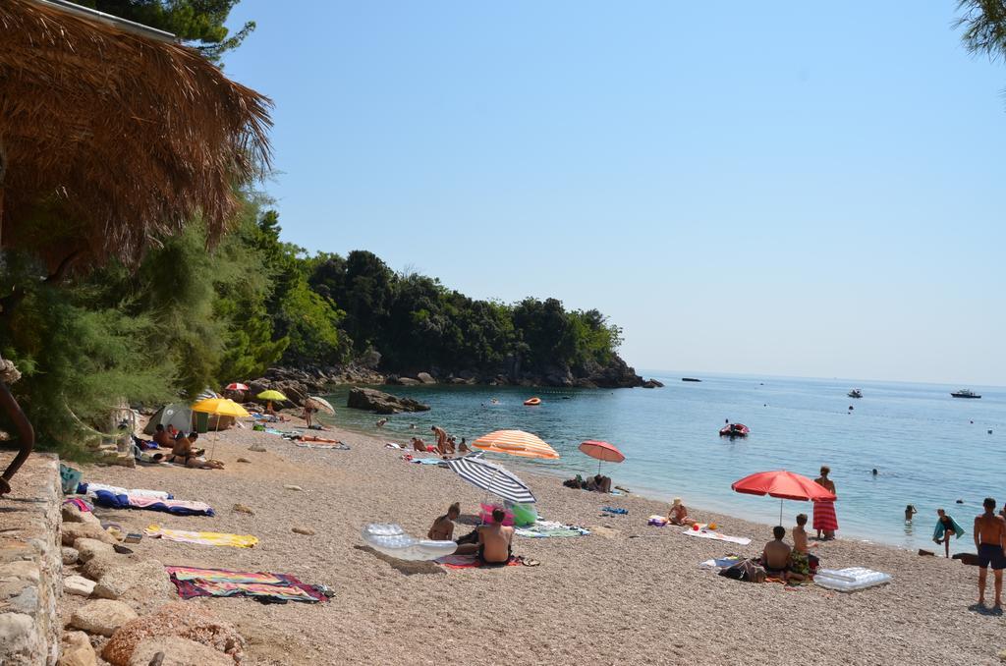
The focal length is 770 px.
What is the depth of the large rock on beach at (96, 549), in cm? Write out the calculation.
Endpoints: (75, 549), (114, 549)
Physical size ≈ 34.4 cm
Apparent size = 114 − 75 = 39 px
Distance from the camera = focal length × physical size / apparent size = 770 × 34.4 / 39 = 679.2 cm
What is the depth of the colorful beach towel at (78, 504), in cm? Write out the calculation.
Endpoints: (65, 498), (93, 510)
Physical size ≈ 37.8 cm
Apparent size = √((93 − 65)² + (510 − 498)²) = 30 px
Distance from the camera = focal length × physical size / apparent size = 770 × 37.8 / 30 = 970.2 cm
